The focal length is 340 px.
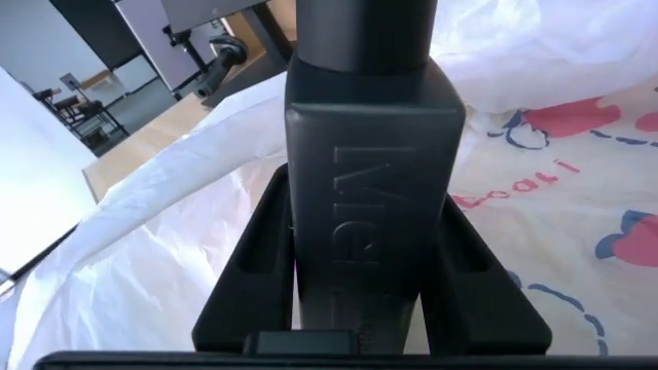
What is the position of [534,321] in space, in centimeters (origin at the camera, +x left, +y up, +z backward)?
(-4.1, -2.7, -6.6)

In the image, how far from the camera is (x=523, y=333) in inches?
2.51

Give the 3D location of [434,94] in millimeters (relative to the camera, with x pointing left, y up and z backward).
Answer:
(-20, 17, -63)

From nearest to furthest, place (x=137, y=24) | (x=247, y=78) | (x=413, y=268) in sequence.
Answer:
1. (x=413, y=268)
2. (x=247, y=78)
3. (x=137, y=24)

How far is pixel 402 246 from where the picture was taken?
0.08 m

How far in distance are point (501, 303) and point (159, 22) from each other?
1.11m

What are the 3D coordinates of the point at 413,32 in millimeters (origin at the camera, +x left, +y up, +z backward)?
(-16, 29, -63)

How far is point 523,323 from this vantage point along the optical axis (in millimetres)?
66

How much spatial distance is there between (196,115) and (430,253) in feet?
1.81

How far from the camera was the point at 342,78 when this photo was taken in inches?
2.61

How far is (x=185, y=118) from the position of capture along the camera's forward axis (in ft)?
1.91

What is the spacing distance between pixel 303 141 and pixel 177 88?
1.08m

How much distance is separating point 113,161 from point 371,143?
2.184 feet

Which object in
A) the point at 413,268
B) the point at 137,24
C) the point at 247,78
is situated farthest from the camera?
the point at 137,24

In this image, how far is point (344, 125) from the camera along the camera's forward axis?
6.1cm

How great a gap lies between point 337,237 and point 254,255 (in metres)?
0.02

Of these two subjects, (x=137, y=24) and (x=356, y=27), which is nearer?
(x=356, y=27)

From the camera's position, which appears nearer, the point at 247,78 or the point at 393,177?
the point at 393,177

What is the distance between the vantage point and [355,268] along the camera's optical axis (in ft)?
0.28

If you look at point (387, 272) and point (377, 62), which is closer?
point (377, 62)

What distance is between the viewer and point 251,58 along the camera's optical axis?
673 millimetres

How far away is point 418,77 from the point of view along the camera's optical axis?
0.220ft
